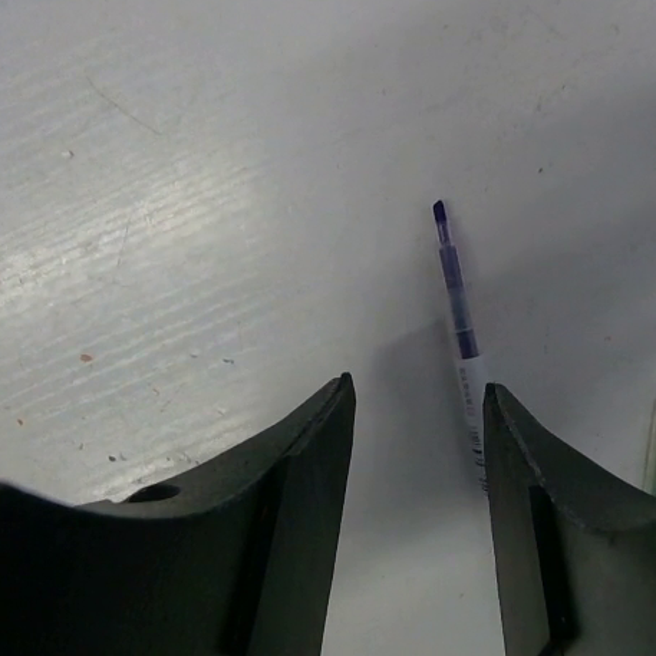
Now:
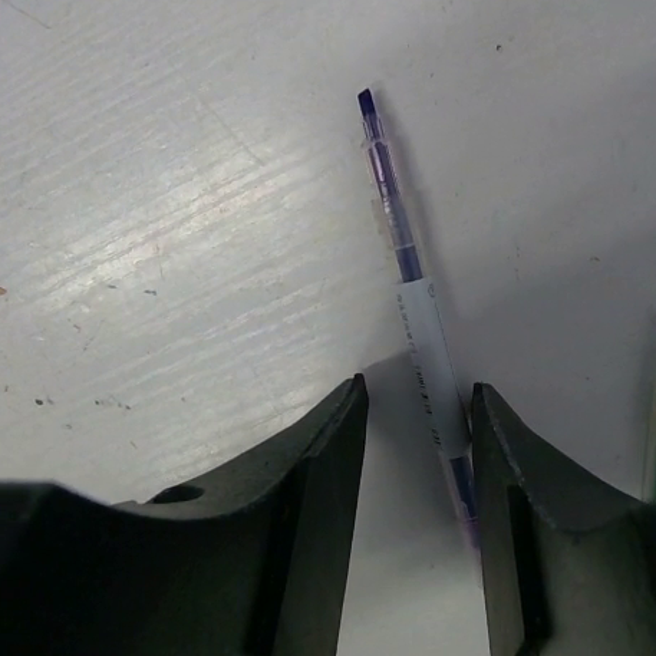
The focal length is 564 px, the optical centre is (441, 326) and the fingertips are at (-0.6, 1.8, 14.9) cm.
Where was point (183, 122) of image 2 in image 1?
[272, 219]
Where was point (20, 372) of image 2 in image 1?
[96, 431]
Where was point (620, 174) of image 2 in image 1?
[631, 273]
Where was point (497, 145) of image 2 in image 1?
[538, 248]
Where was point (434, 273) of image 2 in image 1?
[487, 351]
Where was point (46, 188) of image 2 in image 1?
[141, 270]
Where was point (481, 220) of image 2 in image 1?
[525, 308]
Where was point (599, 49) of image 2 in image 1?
[618, 176]
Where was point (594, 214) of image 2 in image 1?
[609, 304]
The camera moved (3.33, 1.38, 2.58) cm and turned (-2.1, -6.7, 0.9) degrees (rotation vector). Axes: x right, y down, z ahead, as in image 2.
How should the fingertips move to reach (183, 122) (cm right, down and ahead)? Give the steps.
In image 1: (272, 219)
Lens distortion: small
Corrected for the turn = (272, 219) rotated by (2.1, 6.7, -0.9) degrees = (339, 203)
Disparity in x = 339 - 183 = 156 px
Pixels from centre = 339 - 441 = -102 px
Depth = (focal length × move right - pixels from centre × move ahead) / disparity = (564 × 3.33 - (-102) × 2.58) / 156 = (1878.12 - (-263.16)) / 156 = 2141.28 / 156 = 13.7 cm
Right of the camera = (x - centre x) × depth / focal length = (183 - 441) × 13.7 / 564 = -6.3 cm
Down from the camera = (y - centre y) × depth / focal length = (122 - 326) × 13.7 / 564 = -5.0 cm
From the fingertips = (right, down, depth) - fingertips = (-6.3, -5.0, 13.7) - (-0.6, 1.8, 14.9) = (-5.7, -6.8, -1.2) cm
Between the fingers? no
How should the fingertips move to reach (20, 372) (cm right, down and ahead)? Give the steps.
In image 1: (96, 431)
Lens distortion: small
Corrected for the turn = (96, 431) rotated by (2.1, 6.7, -0.9) degrees = (184, 409)
Disparity in x = 184 - 20 = 164 px
Pixels from centre = 184 - 441 = -257 px
Depth = (focal length × move right - pixels from centre × move ahead) / disparity = (564 × 3.33 - (-257) × 2.58) / 164 = (1878.12 - (-663.06)) / 164 = 2541.18 / 164 = 15.5 cm
Right of the camera = (x - centre x) × depth / focal length = (20 - 441) × 15.5 / 564 = -11.6 cm
Down from the camera = (y - centre y) × depth / focal length = (372 - 326) × 15.5 / 564 = 1.3 cm
From the fingertips = (right, down, depth) - fingertips = (-11.6, 1.3, 15.5) - (-0.6, 1.8, 14.9) = (-11.0, -0.5, 0.6) cm
Between the fingers? no
